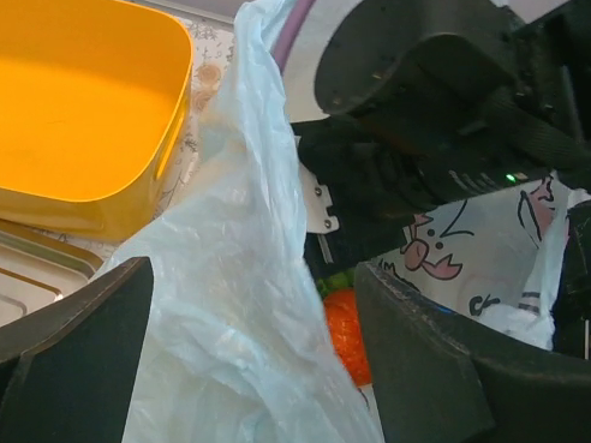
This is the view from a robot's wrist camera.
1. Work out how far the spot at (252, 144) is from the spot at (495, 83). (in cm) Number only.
9.6
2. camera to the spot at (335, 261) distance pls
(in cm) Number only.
29.1
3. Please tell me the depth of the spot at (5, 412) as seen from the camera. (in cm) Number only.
6.2
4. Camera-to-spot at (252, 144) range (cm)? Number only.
18.2
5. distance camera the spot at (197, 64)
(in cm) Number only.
54.9
